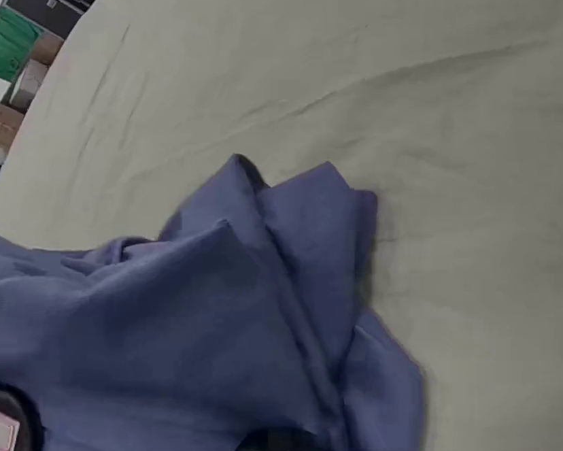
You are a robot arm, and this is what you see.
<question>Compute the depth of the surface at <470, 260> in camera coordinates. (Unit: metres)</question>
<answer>0.105</answer>
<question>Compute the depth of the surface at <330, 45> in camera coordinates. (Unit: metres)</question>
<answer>0.185</answer>
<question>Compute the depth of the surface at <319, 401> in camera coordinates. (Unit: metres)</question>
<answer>0.097</answer>
